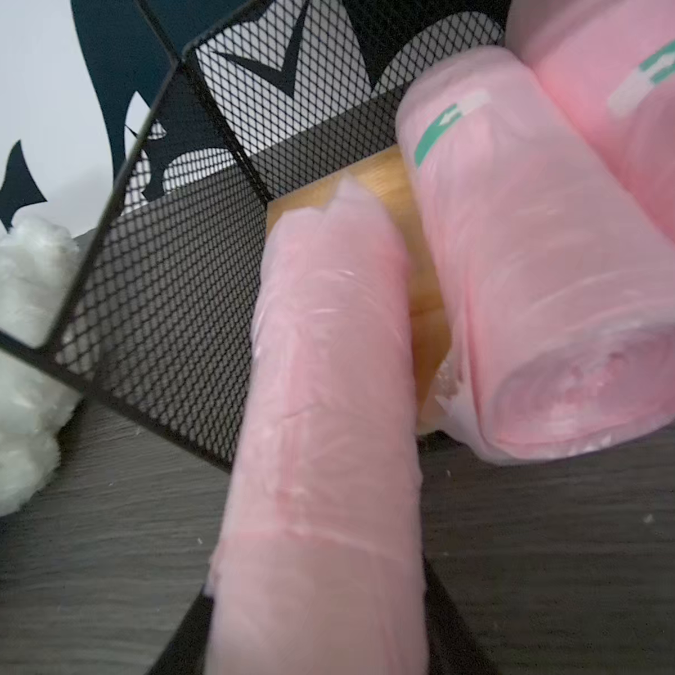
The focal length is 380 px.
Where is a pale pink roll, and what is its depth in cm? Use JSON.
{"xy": [594, 341], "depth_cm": 7.2}
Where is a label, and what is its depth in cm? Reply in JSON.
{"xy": [475, 99], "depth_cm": 12.1}
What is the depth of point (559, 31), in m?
0.125
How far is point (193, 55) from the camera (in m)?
0.173
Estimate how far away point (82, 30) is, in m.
0.279
